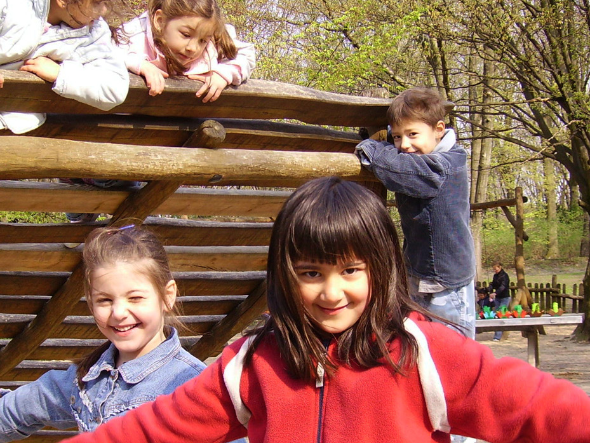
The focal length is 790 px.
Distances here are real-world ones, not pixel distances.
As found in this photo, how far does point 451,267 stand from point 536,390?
1.88 meters

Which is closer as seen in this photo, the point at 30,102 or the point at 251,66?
the point at 30,102

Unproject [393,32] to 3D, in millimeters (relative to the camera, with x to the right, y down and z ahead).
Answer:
(1796, -3463, 14622)

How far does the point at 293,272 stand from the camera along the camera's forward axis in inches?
66.0

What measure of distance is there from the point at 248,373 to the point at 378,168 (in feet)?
6.30

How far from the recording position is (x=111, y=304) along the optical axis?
226cm

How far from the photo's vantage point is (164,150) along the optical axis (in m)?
3.24

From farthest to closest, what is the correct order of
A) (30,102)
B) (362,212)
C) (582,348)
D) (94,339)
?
1. (582,348)
2. (94,339)
3. (30,102)
4. (362,212)

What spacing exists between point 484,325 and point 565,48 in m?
6.36

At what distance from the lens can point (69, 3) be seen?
10.4 feet

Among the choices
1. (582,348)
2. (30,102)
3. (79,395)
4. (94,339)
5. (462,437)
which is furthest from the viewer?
(582,348)

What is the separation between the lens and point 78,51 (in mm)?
3195

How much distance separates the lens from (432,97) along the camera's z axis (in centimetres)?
346

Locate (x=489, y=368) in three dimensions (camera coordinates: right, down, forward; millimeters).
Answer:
(383, 291, 1593)

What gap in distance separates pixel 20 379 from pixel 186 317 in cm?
136

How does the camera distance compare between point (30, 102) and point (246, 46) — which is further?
point (246, 46)

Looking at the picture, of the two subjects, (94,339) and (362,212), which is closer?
(362,212)

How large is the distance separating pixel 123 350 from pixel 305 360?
2.61 feet

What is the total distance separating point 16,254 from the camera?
3.87 m

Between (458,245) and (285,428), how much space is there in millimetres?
1908

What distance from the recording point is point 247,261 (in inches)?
191

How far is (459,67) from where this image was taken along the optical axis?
773 inches

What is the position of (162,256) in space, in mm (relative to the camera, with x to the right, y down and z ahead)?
(-401, 106, 2397)
